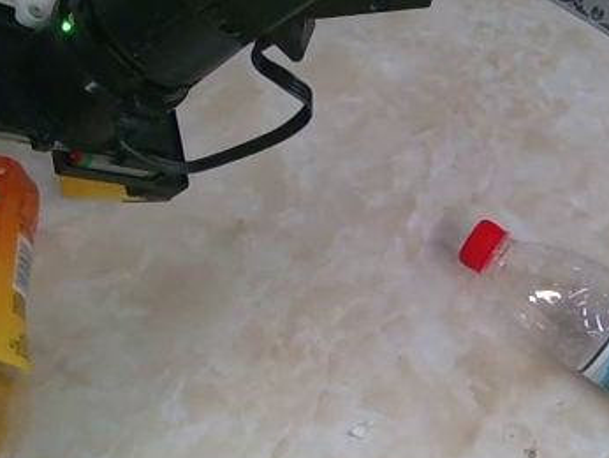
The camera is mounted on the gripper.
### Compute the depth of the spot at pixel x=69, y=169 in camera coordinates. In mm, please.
About 321 mm from the camera.

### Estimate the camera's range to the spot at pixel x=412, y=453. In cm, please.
I'd say 38.0 cm.

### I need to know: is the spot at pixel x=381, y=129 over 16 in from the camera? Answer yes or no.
yes

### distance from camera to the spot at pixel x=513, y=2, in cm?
62.2 cm or so.

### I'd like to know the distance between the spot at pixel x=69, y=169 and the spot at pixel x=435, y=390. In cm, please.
Estimated: 23.2 cm.

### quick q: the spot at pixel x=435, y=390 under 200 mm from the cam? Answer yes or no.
no

